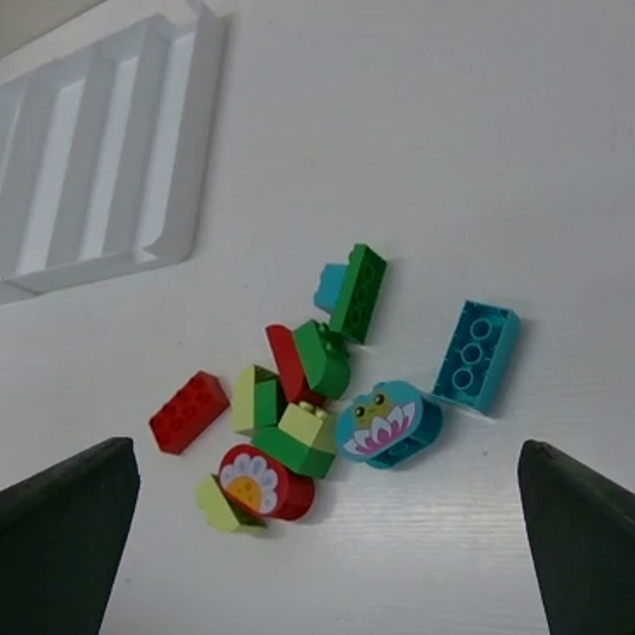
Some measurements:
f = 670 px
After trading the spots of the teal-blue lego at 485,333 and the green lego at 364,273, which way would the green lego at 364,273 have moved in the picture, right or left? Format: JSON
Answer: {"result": "right"}
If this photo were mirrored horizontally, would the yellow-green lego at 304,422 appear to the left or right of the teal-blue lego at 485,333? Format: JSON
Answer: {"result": "right"}
